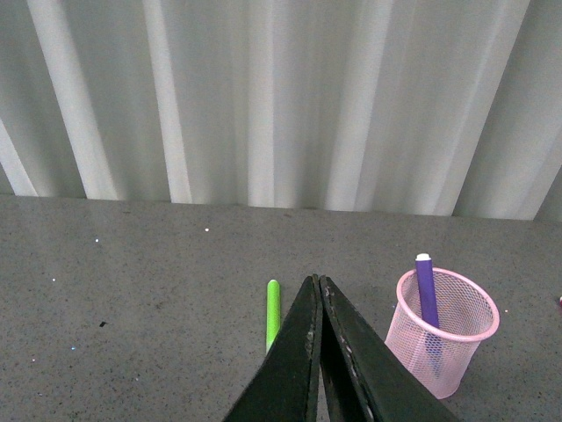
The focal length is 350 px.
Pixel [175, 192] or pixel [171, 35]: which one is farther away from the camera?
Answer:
pixel [175, 192]
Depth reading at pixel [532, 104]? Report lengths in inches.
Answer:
22 in
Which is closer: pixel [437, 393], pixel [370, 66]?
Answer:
pixel [437, 393]
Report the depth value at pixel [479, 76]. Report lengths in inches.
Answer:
20 in
